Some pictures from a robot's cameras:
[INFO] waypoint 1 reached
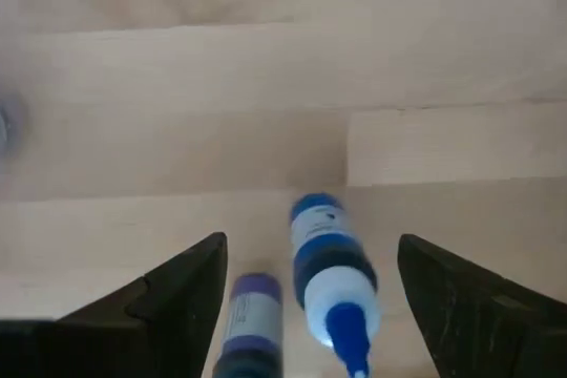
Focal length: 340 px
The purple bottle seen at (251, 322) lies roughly 87 mm from the fingertips.
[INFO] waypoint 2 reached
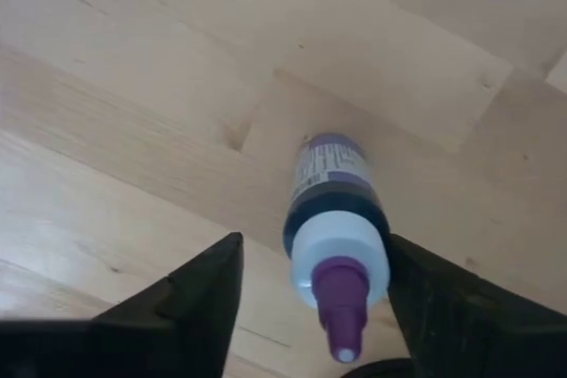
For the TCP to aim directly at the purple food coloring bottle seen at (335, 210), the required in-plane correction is 3 mm to the right and 16 mm up.
